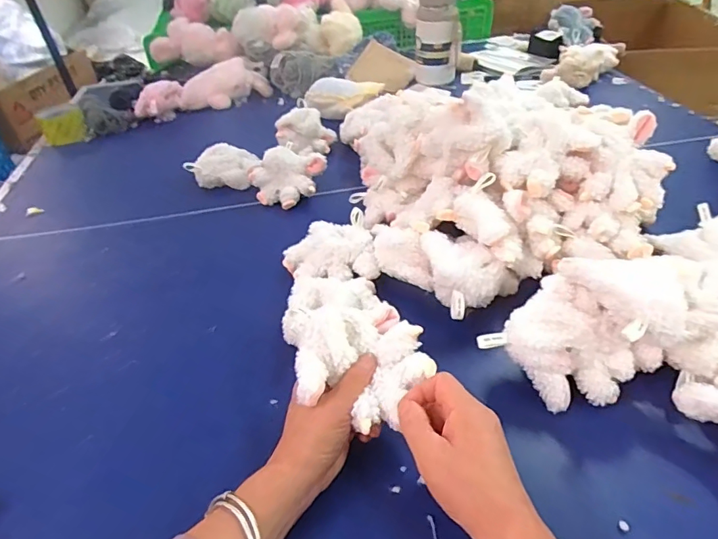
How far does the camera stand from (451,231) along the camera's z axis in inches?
24.48

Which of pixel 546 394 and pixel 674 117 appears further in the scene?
pixel 674 117

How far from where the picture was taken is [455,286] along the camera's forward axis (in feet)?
1.742

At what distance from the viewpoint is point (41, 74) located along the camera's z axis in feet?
7.196

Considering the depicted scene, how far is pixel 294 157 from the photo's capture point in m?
0.782

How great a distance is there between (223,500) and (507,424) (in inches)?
10.37

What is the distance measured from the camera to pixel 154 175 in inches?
36.00

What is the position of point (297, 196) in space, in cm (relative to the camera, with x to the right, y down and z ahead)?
(-10.0, -11.9, 77.6)

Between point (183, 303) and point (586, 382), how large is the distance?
477 mm

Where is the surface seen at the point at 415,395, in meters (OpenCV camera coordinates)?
(0.047, 0.105, 0.396)

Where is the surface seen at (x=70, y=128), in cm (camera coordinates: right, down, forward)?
(-61.7, -30.1, 101.9)

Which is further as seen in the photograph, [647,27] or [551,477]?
[647,27]

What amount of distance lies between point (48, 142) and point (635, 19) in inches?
78.56

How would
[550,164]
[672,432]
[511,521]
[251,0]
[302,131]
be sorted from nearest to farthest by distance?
[511,521]
[672,432]
[550,164]
[302,131]
[251,0]

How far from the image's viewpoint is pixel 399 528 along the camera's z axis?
393 mm

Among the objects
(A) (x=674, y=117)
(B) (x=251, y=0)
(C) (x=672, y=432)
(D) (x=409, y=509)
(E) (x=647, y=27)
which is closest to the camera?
(D) (x=409, y=509)

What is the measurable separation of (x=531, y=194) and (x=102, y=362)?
0.540 metres

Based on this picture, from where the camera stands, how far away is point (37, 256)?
69.6 cm

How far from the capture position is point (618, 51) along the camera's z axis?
3.766 ft

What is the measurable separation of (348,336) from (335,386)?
0.047m

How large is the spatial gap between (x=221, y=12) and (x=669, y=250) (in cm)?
121.5

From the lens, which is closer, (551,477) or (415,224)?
(551,477)

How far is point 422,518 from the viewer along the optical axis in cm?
39.8
